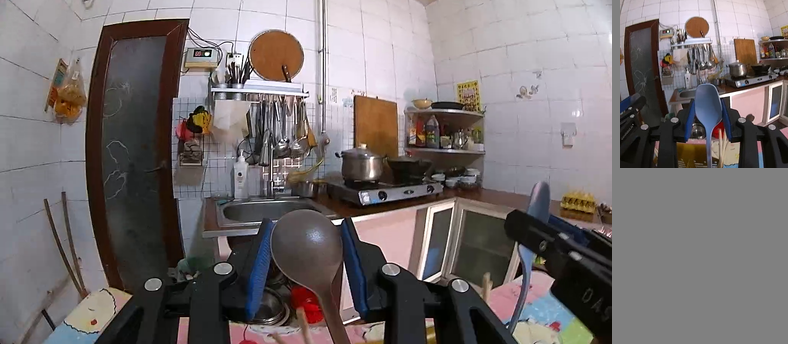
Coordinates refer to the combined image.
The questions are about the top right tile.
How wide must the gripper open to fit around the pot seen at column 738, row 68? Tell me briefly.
Around 219 mm across.

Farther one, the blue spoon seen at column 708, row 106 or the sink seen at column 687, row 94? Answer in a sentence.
That would be the sink.

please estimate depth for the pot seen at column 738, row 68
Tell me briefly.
About 1207 mm from the camera.

